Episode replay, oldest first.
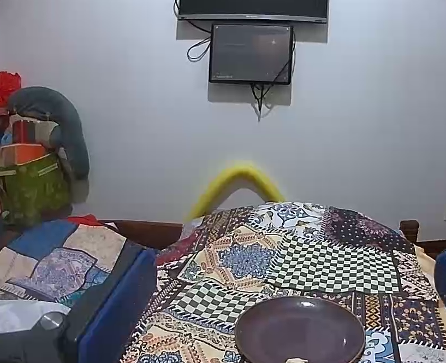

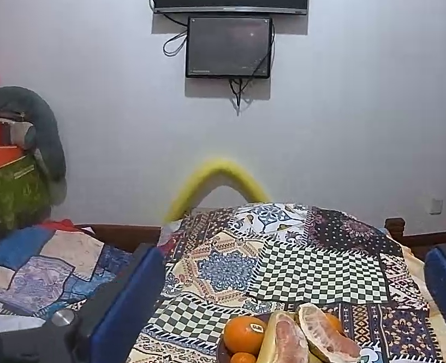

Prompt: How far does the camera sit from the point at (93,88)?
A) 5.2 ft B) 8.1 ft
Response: A)

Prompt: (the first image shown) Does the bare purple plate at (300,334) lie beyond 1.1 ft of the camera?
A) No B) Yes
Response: B)

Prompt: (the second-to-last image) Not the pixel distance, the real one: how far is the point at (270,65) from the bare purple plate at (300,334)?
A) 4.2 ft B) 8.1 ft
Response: A)

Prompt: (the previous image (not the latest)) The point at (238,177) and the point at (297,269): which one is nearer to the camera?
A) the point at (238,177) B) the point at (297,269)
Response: B)

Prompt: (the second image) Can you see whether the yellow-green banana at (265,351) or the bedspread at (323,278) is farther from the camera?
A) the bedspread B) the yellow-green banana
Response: A)

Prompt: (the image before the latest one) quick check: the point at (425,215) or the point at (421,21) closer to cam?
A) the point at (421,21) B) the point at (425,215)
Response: A)

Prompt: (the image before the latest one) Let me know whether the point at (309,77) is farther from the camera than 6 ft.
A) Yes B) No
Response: B)

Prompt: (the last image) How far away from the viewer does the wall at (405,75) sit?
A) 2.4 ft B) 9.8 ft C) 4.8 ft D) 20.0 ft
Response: C)

